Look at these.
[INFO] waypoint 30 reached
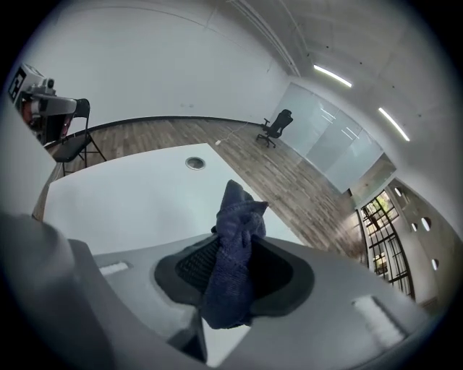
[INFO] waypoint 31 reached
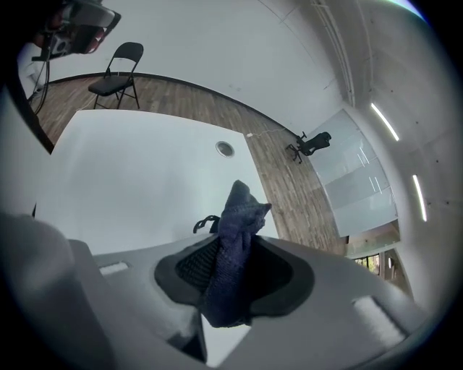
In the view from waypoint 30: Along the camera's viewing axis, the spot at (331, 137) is 2.80 m out.
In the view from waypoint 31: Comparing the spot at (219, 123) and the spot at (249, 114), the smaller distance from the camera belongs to the spot at (219, 123).
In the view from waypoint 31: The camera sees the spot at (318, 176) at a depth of 3.41 m.
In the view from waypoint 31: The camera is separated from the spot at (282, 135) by 3.05 m.
